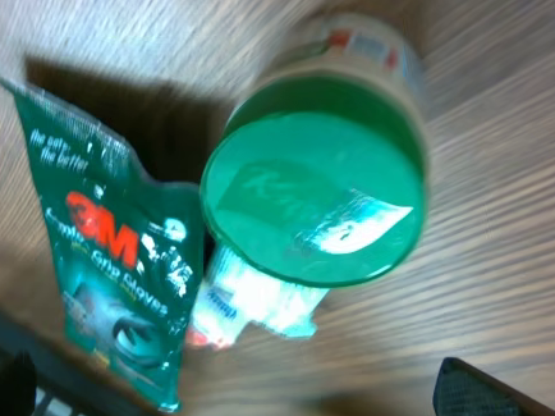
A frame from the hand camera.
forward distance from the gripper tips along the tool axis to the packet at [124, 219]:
14.2 cm.
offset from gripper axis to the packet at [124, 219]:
Left: 6.3 cm, then down: 2.4 cm.
